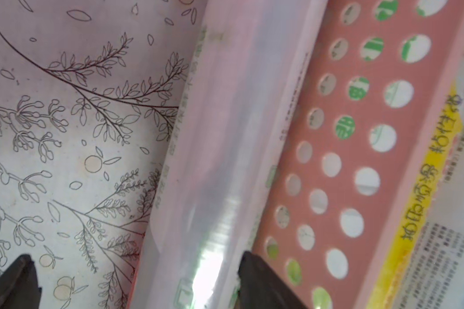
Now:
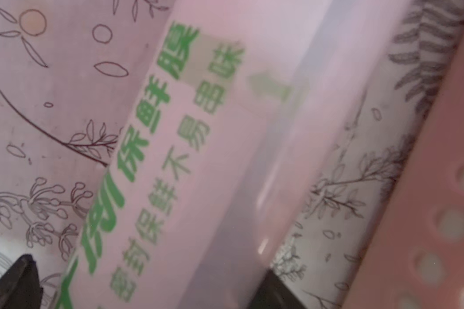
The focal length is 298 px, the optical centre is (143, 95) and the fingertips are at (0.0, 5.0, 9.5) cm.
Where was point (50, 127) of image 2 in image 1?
[33, 56]
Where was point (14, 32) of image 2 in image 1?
out of view
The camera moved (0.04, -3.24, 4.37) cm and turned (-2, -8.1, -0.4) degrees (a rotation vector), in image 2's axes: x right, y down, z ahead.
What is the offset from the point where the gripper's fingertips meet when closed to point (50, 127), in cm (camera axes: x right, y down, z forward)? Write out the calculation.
Match in image 1: (33, 56)
Lens distortion: small
With the camera's turn undone = (33, 56) rotated by (2, 8.1, 0.4) degrees = (79, 47)
Shift in y = 47 - 127 = -80 px
Pixels from centre = 47 - 95 = -48 px
Depth = (focal length × move down - pixels from centre × move ahead) / shift = (298 × (-3.24) - (-48) × 4.37) / (-80) = (-965.52 - (-209.76)) / (-80) = -755.76 / (-80) = 9.4 cm
Right of the camera = (x - centre x) × depth / focal length = (50 - 143) × 9.4 / 298 = -2.9 cm
Down from the camera = (y - centre y) × depth / focal length = (127 - 95) × 9.4 / 298 = 1.0 cm
From the fingertips = (right, down, depth) - fingertips = (-2.9, 1.0, 9.4) - (0.0, 5.0, 9.5) = (-2.9, -4.0, -0.1) cm
Between the fingers? no
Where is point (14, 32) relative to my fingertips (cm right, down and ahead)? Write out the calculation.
Match in image 1: out of view, so can't triangulate
Depth ≈ 9.4 cm
Right of the camera = (x - centre x) × depth / focal length = (14 - 143) × 9.4 / 298 = -4.1 cm
Down from the camera = (y - centre y) × depth / focal length = (32 - 95) × 9.4 / 298 = -2.0 cm
From the fingertips = (right, down, depth) - fingertips = (-4.1, -2.0, 9.4) - (0.0, 5.0, 9.5) = (-4.1, -7.0, -0.1) cm
Between the fingers? no
